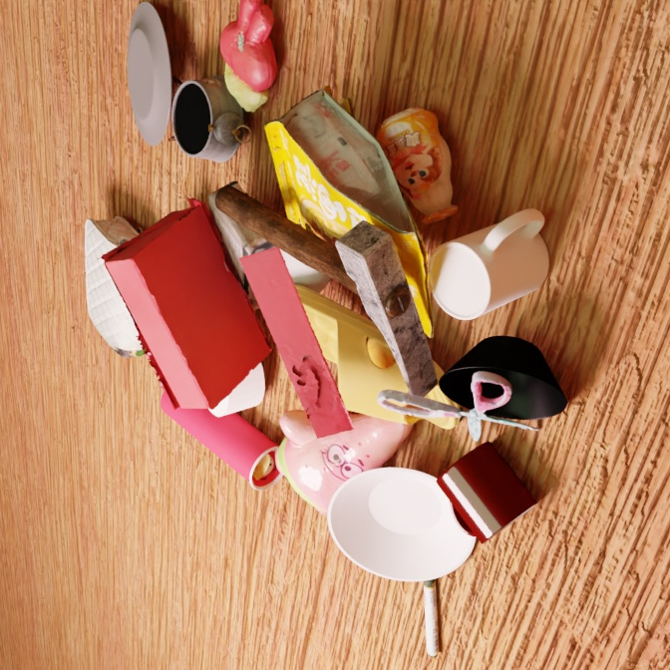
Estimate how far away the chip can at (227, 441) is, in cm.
133.5
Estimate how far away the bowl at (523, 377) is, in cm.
89.4
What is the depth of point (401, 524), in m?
1.06
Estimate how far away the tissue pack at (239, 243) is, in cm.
112.0
